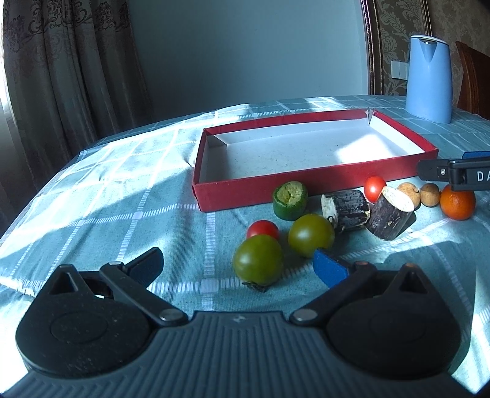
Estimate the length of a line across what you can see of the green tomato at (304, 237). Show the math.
Real span ≈ 3.4 cm
Edge pixels: (290, 246), (331, 223)
Apparent span = √((331 − 290)² + (246 − 223)²) = 47 px
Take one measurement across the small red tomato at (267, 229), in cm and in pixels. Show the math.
Real span ≈ 2.4 cm
Edge pixels: (248, 229), (278, 230)
Apparent span = √((278 − 248)² + (230 − 229)²) = 30 px
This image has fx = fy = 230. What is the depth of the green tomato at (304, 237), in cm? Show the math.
Depth = focal length × real span ÷ apparent span = 230 × 3.4 ÷ 47 = 16.6 cm
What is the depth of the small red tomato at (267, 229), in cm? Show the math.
Depth = focal length × real span ÷ apparent span = 230 × 2.4 ÷ 30 = 18.4 cm
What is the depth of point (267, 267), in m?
0.136
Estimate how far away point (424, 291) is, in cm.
6.0
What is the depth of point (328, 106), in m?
0.533
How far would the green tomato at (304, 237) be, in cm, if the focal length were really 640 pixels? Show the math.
Depth = focal length × real span ÷ apparent span = 640 × 3.4 ÷ 47 = 46.3 cm
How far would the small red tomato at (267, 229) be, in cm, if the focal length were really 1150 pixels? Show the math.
Depth = focal length × real span ÷ apparent span = 1150 × 2.4 ÷ 30 = 92.0 cm
